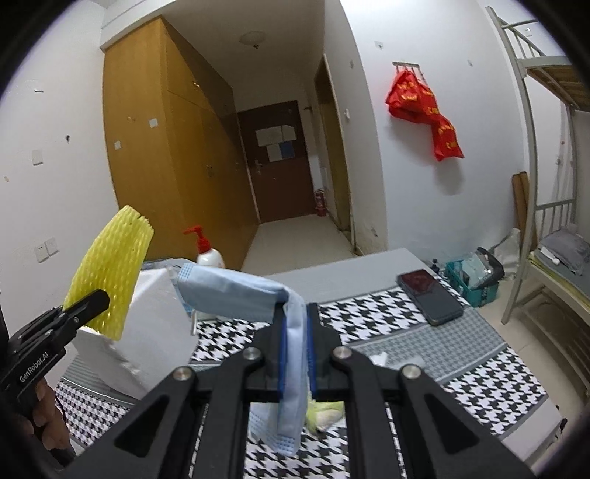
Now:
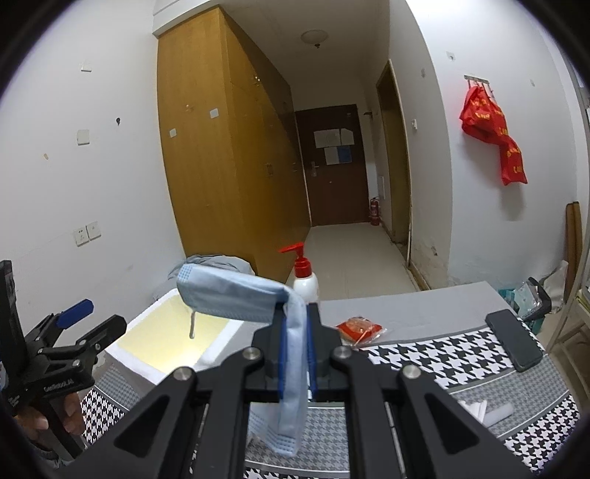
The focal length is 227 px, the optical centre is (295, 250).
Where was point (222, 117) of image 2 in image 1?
[161, 125]
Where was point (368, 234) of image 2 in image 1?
[315, 225]
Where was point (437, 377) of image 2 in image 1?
[337, 333]
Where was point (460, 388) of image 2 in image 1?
[361, 343]
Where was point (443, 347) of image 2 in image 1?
[346, 308]
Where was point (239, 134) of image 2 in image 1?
[177, 140]
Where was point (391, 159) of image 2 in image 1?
[330, 150]
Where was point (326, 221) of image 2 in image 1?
[274, 217]
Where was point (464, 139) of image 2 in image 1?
[391, 122]
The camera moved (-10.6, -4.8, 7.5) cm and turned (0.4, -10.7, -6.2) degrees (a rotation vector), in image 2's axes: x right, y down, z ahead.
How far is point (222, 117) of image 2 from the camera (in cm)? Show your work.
In image 1: (161, 125)
Lens distortion: too large to triangulate
Depth ≈ 119.5 cm
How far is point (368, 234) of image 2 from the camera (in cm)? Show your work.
In image 1: (315, 225)
Lens distortion: small
Corrected for the turn = (315, 225) rotated by (-0.4, 10.7, 6.2) degrees = (361, 230)
Shift in x = 361 − 368 = -7 px, too small to triangulate
Depth ≈ 321.3 cm
